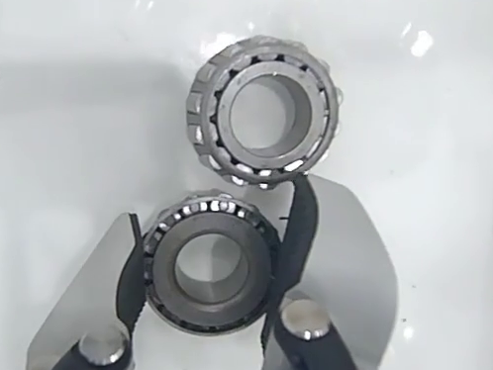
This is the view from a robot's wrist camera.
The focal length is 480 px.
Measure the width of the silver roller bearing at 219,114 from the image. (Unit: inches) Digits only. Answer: 1.5
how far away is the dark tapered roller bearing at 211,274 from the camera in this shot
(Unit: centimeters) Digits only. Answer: 12.8
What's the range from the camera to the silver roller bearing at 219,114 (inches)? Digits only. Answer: 4.5
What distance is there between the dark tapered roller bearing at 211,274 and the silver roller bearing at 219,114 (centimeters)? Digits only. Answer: 4.2
